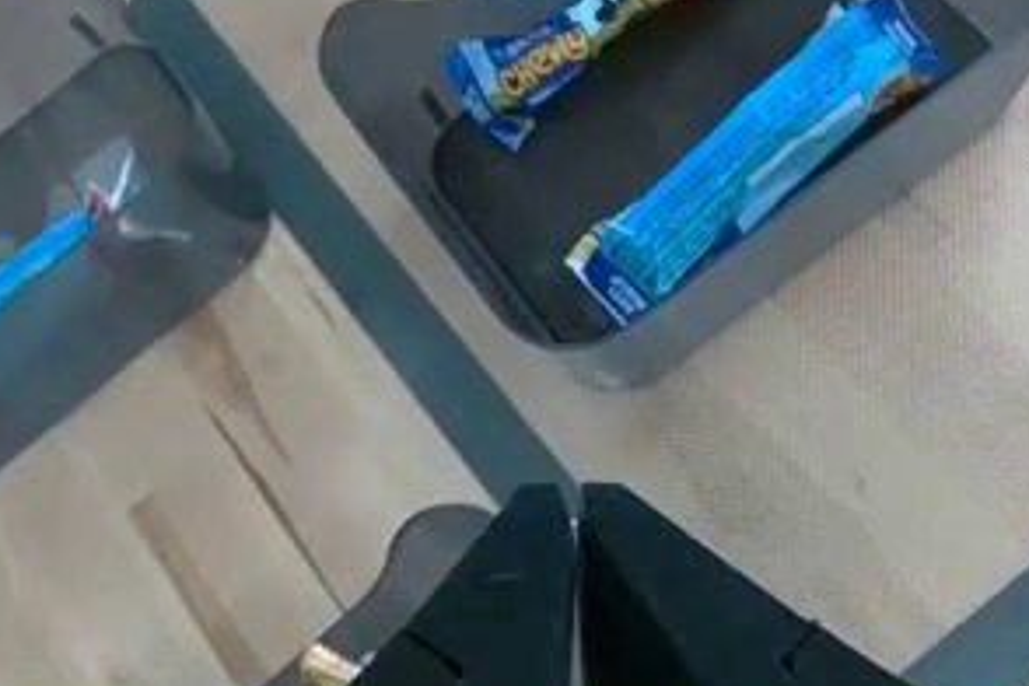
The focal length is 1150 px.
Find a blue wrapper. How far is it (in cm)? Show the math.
Position in the image: (866, 61)
Edges: (591, 289), (912, 24)
Apparent span = √((912 − 591)² + (289 − 24)²) = 416 px
Real span ≈ 13.3 cm
Depth = focal length × real span ÷ apparent span = 1150 × 13.3 ÷ 416 = 36.8 cm
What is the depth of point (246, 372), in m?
0.412
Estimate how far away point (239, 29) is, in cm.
45.5
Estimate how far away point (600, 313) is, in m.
0.378
